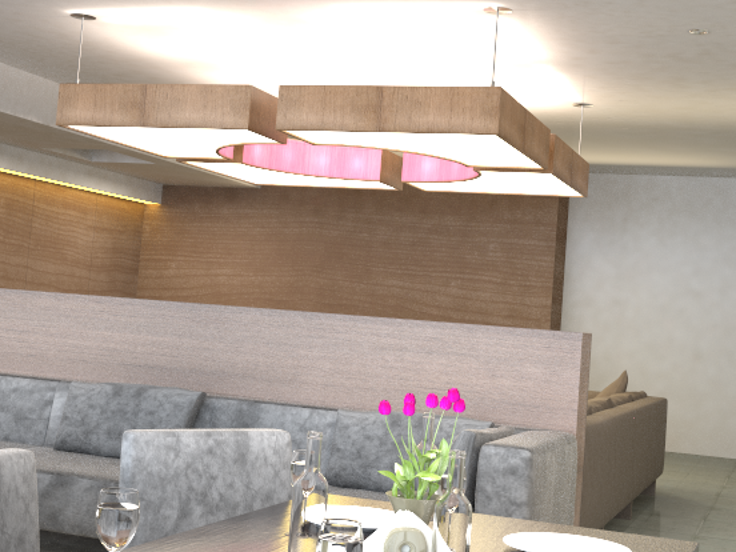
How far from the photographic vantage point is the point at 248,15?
6034mm

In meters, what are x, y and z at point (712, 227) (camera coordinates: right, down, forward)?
(3.12, -0.44, 10.59)

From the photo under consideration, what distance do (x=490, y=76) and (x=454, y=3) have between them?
160cm

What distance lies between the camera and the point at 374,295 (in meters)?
11.1

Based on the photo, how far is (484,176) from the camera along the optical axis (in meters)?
7.13

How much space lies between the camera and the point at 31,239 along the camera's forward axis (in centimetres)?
1036

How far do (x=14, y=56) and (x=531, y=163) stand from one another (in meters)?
3.49

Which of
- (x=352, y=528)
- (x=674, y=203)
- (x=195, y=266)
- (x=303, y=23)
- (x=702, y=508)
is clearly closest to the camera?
(x=352, y=528)

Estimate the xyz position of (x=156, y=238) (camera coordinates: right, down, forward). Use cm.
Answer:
(-214, -39, 1199)

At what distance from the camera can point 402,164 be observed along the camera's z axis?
320 inches

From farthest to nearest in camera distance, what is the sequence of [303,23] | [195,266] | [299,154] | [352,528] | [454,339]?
[195,266]
[299,154]
[303,23]
[454,339]
[352,528]

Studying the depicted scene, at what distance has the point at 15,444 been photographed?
5.11 meters

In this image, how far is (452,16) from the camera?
18.8 feet

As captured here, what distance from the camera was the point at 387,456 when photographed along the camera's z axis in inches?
177

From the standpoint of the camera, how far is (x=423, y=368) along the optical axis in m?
4.80

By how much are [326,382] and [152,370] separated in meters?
0.83

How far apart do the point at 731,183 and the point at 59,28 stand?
6364mm

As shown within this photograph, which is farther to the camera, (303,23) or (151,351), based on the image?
(303,23)

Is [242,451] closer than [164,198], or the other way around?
[242,451]

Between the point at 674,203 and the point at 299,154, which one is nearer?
the point at 299,154

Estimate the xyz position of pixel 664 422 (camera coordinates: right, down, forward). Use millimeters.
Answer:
(1899, 933, 7537)

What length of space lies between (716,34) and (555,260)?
506cm

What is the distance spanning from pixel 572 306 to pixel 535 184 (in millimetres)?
3850
